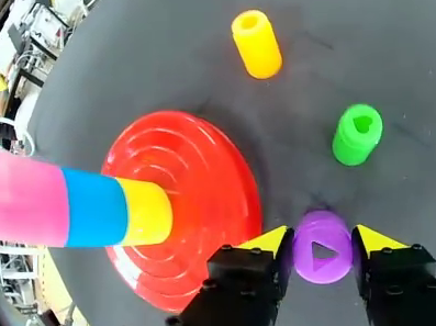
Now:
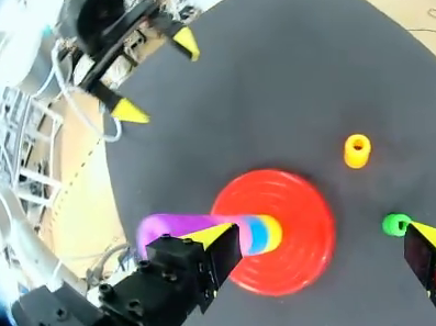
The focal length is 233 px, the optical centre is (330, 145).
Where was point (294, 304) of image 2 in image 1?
hidden
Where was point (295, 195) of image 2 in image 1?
[178, 135]
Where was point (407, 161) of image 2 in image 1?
[343, 48]
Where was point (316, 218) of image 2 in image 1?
[212, 162]
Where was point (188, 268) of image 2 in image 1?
on the gripper
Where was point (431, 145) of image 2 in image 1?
[371, 25]
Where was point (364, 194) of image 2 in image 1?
[286, 108]
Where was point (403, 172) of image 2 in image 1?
[341, 63]
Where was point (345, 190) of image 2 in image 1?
[255, 110]
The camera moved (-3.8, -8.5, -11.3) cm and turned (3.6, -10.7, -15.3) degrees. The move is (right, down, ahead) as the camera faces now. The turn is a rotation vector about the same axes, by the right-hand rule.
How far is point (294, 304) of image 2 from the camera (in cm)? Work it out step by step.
In image 1: hidden, so can't triangulate
Estimated depth ≈ 25.4 cm
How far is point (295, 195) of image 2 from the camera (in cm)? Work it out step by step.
In image 1: (178, 135)
Lens distortion: too large to triangulate
Estimated depth ≈ 28.0 cm
